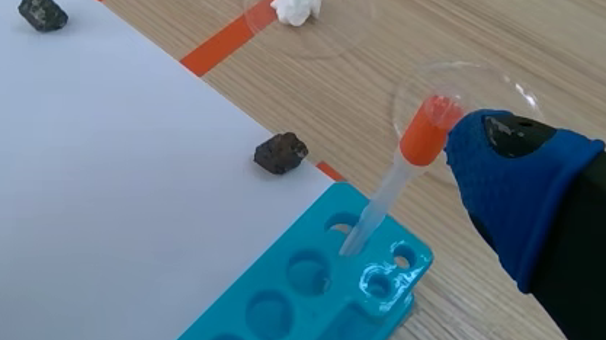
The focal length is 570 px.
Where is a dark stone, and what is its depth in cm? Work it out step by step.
Location: (281, 154)
Opposite edges: (264, 169), (295, 138)
Apparent size = sqrt((295 - 264)**2 + (169 - 138)**2) = 44 px
Physical size ~ 2.5 cm
Distance = focal length * physical size / apparent size = 570 * 2.5 / 44 = 32.4 cm
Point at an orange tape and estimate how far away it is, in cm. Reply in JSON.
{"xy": [234, 34], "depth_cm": 39.0}
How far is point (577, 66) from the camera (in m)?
0.383
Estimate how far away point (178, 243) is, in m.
0.300
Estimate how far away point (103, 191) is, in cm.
31.7
